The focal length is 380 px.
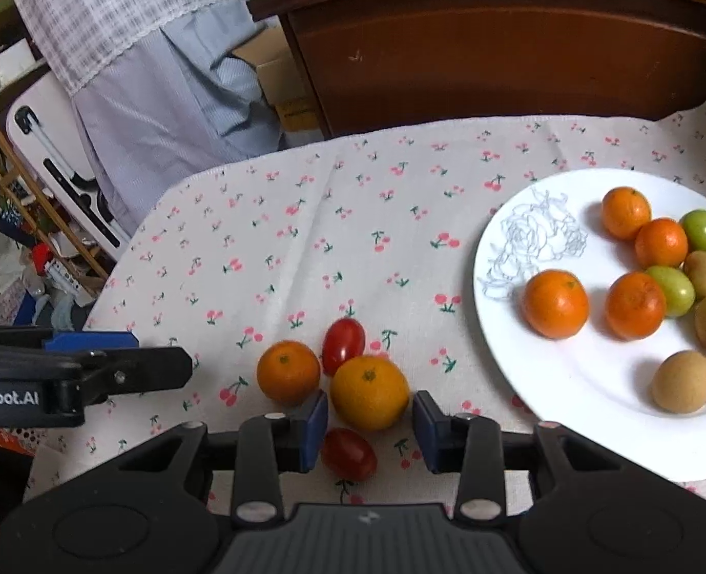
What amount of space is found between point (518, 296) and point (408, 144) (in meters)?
0.186

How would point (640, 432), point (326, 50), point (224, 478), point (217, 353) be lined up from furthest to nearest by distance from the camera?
point (326, 50)
point (217, 353)
point (224, 478)
point (640, 432)

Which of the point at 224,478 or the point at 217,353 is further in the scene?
the point at 217,353

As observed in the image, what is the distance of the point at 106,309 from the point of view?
294 mm

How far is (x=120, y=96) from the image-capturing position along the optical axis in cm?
47.4

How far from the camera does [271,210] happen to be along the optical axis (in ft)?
1.001

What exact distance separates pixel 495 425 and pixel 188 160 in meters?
0.624

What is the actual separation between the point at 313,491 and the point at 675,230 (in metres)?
0.225

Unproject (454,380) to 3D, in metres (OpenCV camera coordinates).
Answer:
(0.047, 0.043, 0.170)

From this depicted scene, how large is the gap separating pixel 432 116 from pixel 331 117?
0.116 metres

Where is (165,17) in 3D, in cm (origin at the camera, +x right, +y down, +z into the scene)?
(-28.3, -40.7, 41.6)

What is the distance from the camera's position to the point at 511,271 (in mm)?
187

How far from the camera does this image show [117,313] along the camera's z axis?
0.285 m

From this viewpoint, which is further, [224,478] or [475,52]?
[475,52]

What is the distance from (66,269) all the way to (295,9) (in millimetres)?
1103

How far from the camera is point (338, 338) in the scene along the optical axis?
186 millimetres

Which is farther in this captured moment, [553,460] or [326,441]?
[326,441]

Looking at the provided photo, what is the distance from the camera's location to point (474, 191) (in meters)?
0.250

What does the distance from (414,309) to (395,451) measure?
0.078 meters

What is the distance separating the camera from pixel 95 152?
56.1 centimetres

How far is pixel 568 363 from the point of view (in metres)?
0.150

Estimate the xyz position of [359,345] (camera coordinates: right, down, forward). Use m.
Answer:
(0.003, 0.028, 0.186)

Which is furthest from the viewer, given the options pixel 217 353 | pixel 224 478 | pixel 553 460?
pixel 217 353
